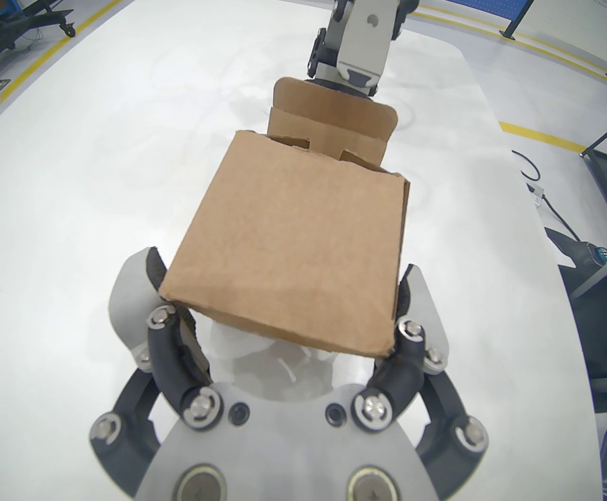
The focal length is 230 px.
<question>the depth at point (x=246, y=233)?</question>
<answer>8.5 cm</answer>
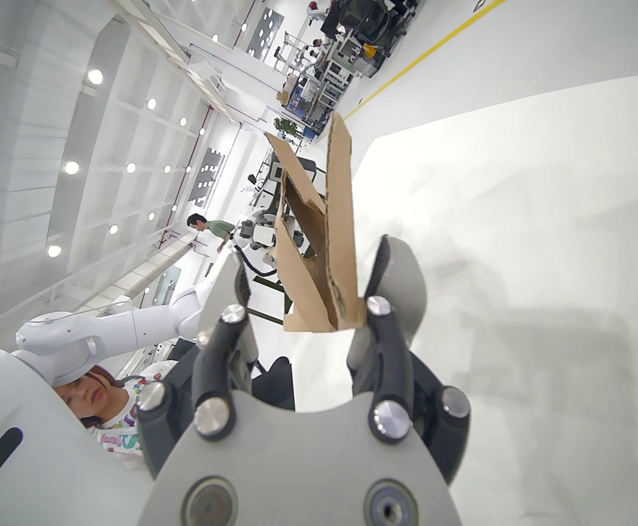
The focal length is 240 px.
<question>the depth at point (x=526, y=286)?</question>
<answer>17.5 cm</answer>
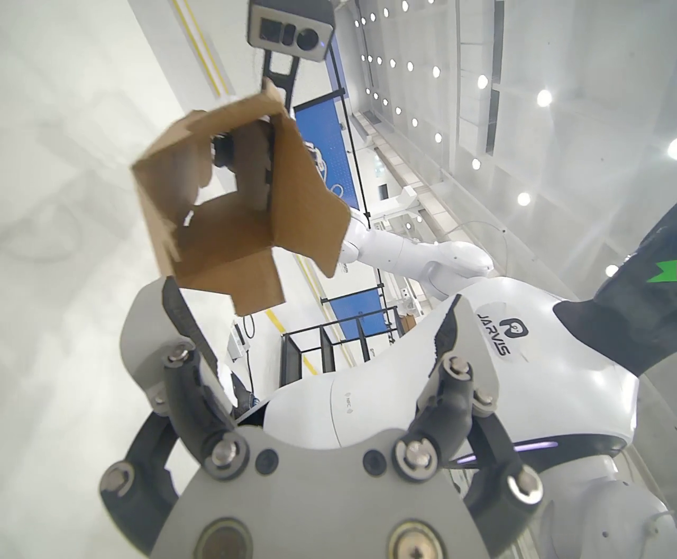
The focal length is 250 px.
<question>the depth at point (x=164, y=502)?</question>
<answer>6.0 cm</answer>
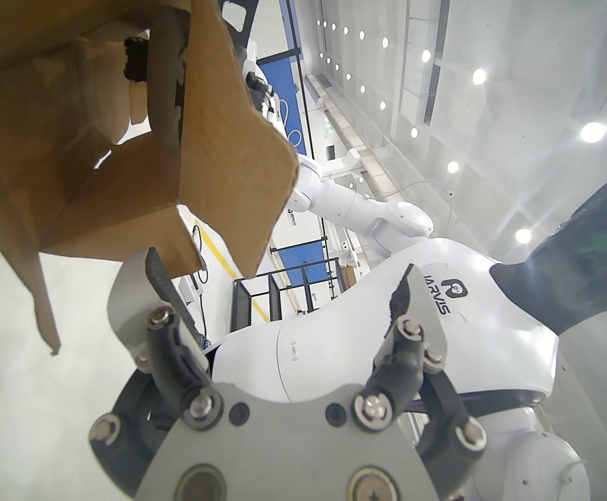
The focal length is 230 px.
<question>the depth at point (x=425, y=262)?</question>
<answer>37.4 cm</answer>
